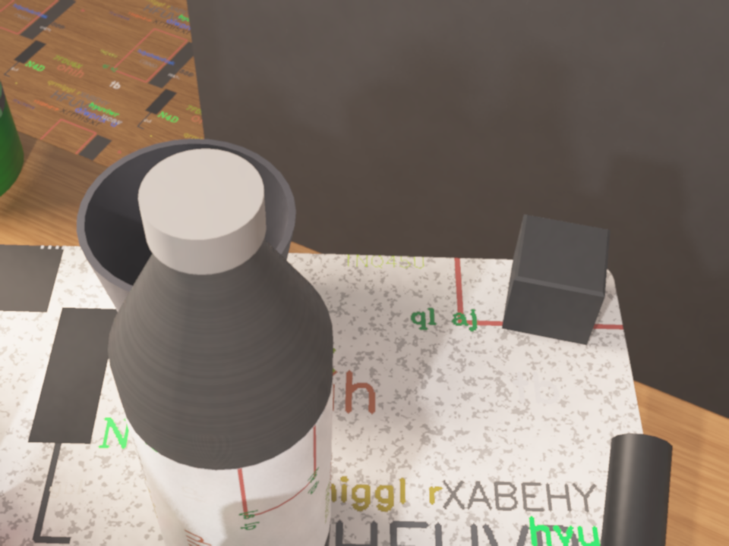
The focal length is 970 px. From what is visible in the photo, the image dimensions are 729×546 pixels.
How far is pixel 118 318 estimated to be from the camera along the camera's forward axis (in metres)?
0.276

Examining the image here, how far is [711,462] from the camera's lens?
0.420 m

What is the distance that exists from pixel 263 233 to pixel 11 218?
0.969ft

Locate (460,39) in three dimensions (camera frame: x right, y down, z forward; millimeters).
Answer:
(77, -187, 779)

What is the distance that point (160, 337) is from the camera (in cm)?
25.3

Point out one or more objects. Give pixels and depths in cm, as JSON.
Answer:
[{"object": "bottle", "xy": [225, 365], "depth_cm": 25.3}]

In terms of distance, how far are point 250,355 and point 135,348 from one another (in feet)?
0.106

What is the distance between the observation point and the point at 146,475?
0.307m

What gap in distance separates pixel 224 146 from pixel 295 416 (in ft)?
0.577

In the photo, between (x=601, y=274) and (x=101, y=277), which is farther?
(x=601, y=274)

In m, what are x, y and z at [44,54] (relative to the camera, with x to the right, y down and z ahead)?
(-0.610, -0.417, 1.850)

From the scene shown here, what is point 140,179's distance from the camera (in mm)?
417

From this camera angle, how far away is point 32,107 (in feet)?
5.764

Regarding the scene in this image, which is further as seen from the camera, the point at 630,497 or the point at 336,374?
the point at 336,374

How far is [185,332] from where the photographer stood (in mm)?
249

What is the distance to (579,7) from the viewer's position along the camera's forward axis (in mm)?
709

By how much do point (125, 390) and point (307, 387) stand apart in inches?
1.98

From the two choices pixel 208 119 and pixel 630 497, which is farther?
pixel 208 119
